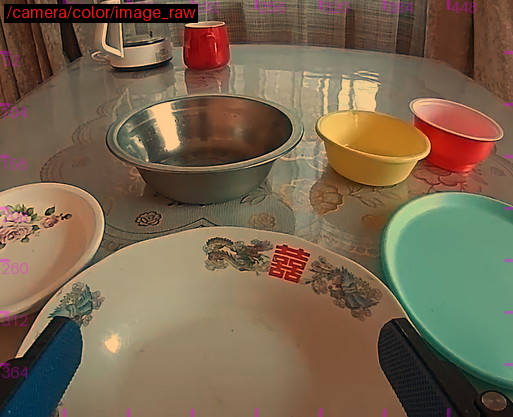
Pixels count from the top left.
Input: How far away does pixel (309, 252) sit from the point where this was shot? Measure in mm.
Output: 218 mm.
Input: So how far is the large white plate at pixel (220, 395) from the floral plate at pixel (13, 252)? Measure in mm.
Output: 202 mm.
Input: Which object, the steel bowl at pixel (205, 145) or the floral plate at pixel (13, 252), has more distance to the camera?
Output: The steel bowl.
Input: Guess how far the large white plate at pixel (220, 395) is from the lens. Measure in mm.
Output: 172 mm.
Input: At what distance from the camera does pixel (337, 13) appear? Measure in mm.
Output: 1080 mm.
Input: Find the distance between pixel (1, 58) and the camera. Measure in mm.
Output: 1037 mm.
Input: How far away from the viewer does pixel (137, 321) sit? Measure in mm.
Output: 196 mm.
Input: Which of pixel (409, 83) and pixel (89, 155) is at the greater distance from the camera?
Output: Pixel (409, 83).
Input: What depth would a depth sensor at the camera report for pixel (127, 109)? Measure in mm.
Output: 518 mm.
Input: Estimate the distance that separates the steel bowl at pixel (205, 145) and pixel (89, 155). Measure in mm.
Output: 137 mm.
